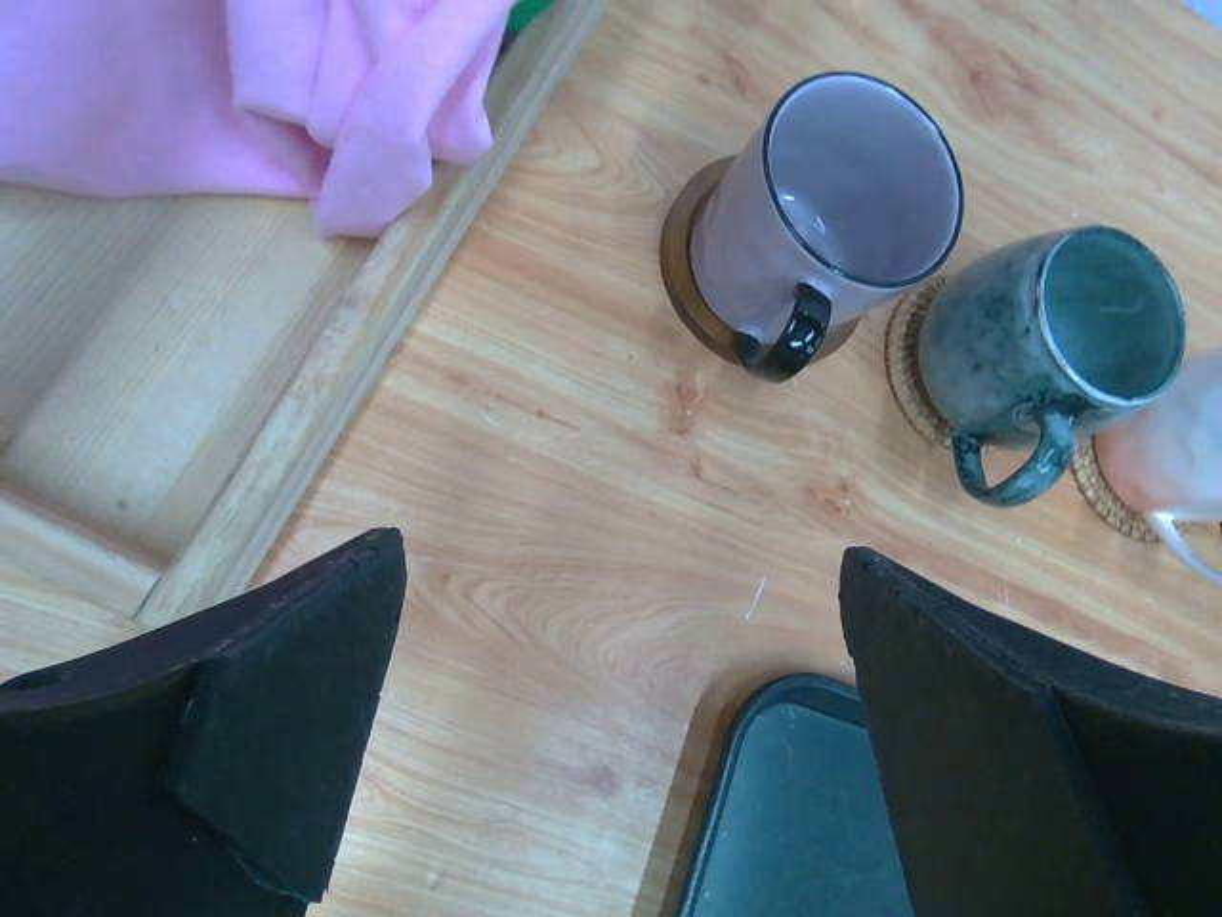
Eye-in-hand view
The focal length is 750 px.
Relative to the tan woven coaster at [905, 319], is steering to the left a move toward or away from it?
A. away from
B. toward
A. away from
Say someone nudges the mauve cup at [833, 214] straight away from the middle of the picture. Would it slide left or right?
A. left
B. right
B. right
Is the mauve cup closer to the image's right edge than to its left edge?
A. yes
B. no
A. yes
